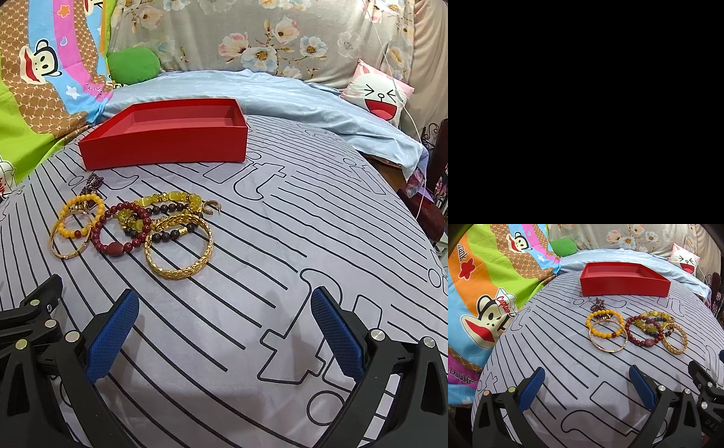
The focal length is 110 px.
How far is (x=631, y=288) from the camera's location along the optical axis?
225mm

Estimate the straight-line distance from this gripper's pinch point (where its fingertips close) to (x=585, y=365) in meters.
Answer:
0.005

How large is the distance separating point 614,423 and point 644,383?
5.6 centimetres

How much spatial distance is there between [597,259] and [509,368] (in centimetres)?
62.4

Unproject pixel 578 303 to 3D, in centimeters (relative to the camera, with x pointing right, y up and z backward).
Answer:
(-1.6, 7.5, -23.5)

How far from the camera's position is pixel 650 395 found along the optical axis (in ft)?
0.198

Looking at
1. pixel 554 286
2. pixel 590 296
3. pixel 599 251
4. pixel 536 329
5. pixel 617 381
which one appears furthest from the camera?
pixel 599 251

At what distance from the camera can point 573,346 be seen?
15.7cm

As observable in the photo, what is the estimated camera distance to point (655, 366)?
0.378 ft

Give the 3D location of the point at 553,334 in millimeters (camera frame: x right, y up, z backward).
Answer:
(-57, 3, -179)

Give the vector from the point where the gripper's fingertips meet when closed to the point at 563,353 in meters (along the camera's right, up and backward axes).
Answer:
(-0.033, 0.009, -0.020)

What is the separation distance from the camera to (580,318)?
19.8 cm

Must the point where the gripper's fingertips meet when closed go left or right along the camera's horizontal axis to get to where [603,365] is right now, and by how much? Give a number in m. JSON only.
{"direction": "right", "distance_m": 0.023}

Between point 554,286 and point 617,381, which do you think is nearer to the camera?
point 617,381

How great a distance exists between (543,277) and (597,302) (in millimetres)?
340

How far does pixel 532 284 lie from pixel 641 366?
43.7cm

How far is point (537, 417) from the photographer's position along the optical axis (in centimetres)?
8.9

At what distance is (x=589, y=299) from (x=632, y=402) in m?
0.223

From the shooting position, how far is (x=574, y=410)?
9.6cm

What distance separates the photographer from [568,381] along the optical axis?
0.121 meters

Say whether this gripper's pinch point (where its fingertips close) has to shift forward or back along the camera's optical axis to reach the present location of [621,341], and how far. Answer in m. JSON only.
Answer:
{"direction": "forward", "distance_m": 0.023}

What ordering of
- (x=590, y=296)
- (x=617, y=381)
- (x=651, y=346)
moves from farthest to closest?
(x=590, y=296), (x=651, y=346), (x=617, y=381)

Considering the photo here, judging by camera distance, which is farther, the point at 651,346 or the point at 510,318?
the point at 510,318

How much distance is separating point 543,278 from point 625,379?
47.8cm

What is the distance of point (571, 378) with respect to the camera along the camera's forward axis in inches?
4.88

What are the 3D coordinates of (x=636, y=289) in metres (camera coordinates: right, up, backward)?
(0.125, 0.115, -0.223)
